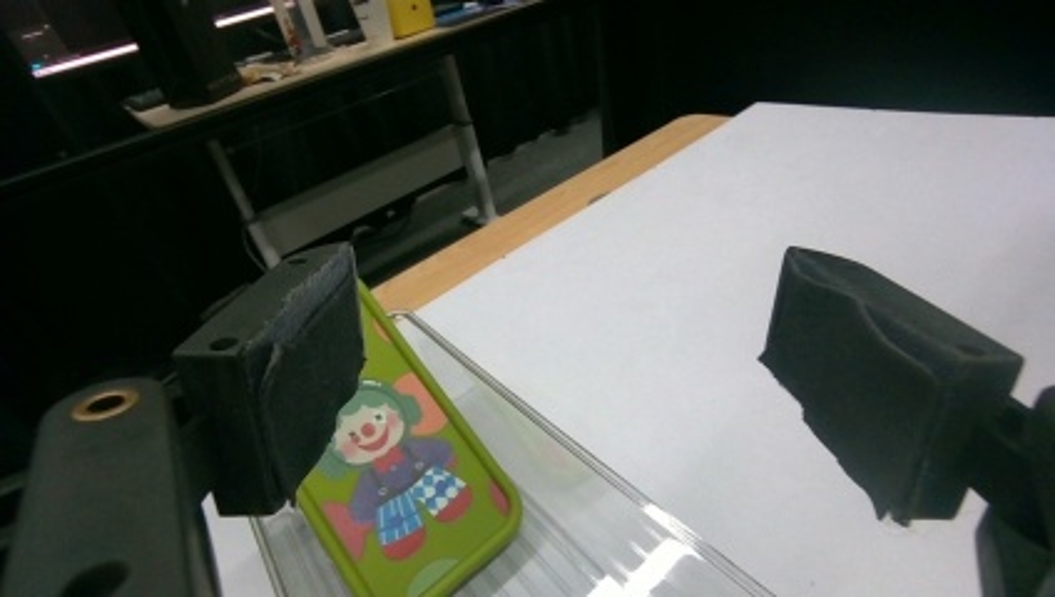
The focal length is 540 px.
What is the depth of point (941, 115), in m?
0.499
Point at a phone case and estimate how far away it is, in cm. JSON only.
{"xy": [409, 498], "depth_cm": 22.6}
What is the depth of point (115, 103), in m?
1.227
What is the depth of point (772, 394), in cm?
27.9
